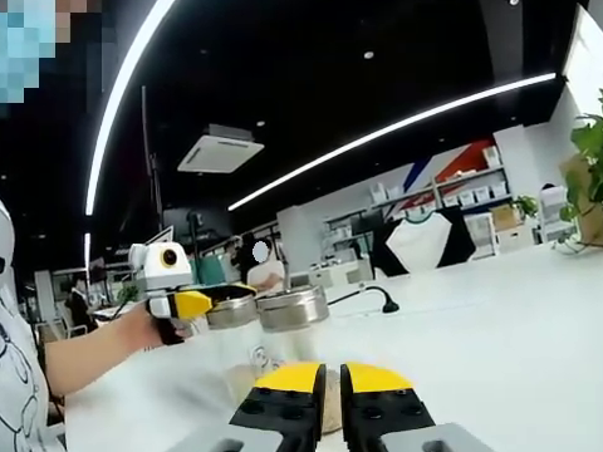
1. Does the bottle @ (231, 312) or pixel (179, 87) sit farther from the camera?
pixel (179, 87)
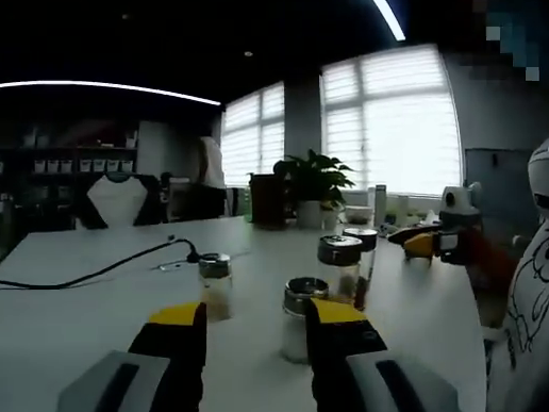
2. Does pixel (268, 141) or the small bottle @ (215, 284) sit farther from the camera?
pixel (268, 141)
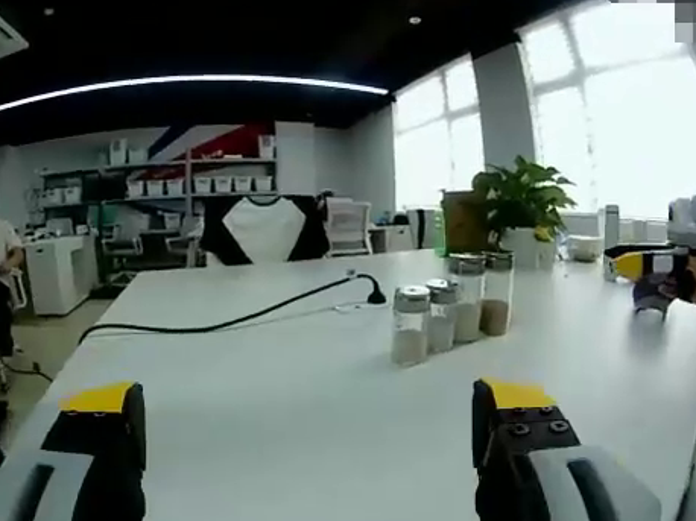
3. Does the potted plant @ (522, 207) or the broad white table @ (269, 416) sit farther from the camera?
potted plant
